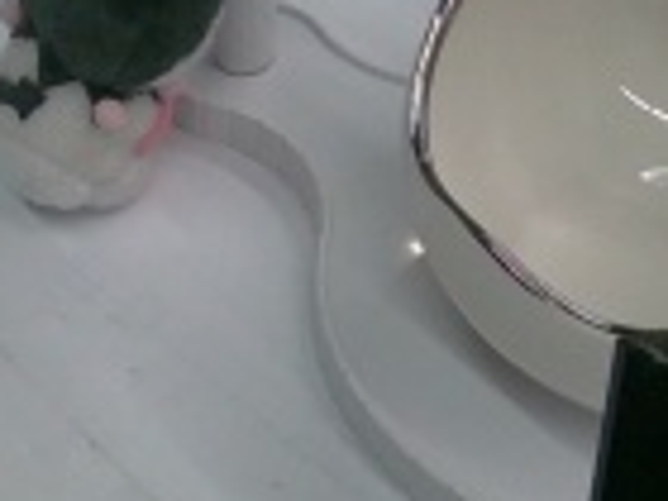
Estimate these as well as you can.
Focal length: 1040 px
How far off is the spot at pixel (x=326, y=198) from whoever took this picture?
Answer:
312 mm
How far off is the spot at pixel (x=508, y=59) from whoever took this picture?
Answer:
278 mm
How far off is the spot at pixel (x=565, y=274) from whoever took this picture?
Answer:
295 mm
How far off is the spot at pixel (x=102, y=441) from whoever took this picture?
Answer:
265 mm
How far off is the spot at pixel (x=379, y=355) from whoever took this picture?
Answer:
275 mm
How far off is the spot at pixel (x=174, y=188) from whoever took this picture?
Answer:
328 mm
